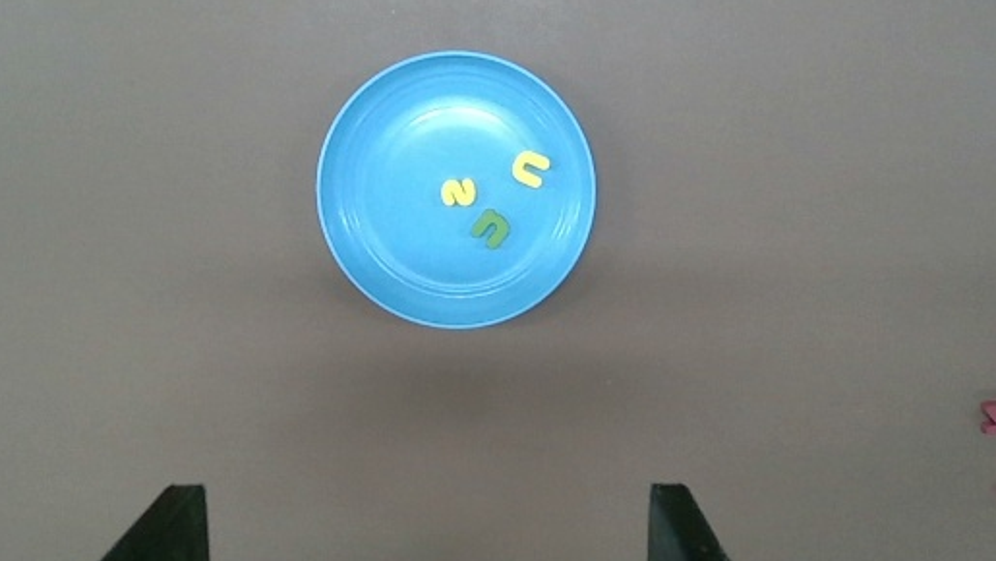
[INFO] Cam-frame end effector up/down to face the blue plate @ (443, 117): Up.
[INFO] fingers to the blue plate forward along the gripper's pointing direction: 38.7 centimeters.
